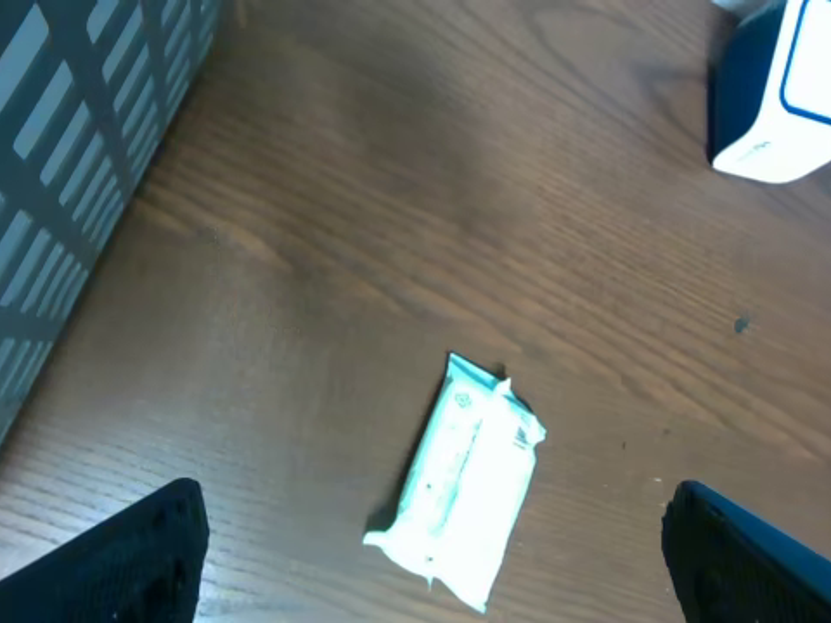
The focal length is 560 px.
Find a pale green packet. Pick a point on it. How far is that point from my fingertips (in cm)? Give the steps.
Where the fingertips would meet: at (425, 511), depth ≈ 9.5 cm
Pale green packet: at (445, 539), depth ≈ 32.4 cm
Forward = object depth − fingertip depth = 32.4 − 9.5 = 22.9 cm
Right of the fingertips ≈ 0.9 cm
Down from the fingertips ≈ 9.7 cm
Total distance = √(forward² + right² + down²) = √(22.9² + 0.9² + 9.7²) = 24.9 cm
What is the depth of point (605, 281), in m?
0.412
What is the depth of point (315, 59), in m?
0.362
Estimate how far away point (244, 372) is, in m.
0.325
